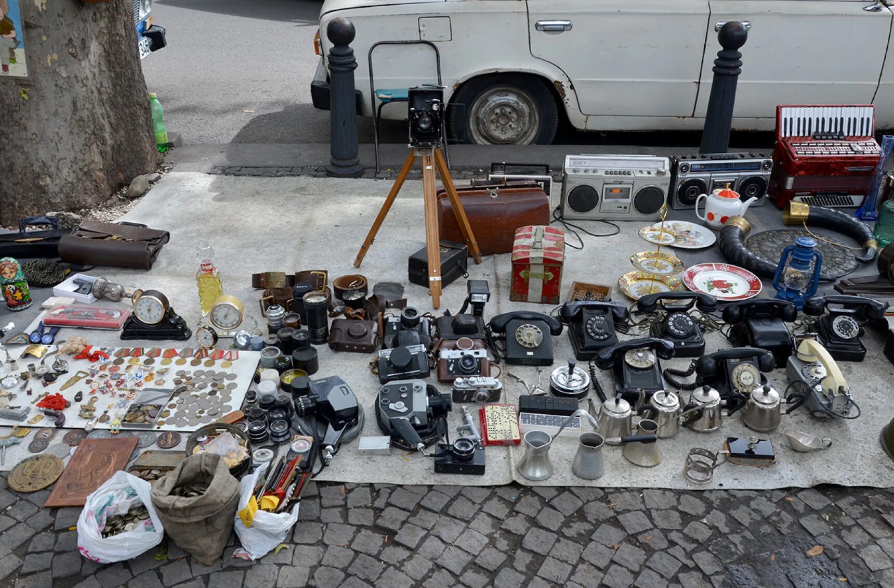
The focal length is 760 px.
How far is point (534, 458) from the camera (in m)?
3.84
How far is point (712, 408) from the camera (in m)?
4.11
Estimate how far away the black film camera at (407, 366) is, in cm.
444.1
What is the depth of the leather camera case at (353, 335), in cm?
478.1
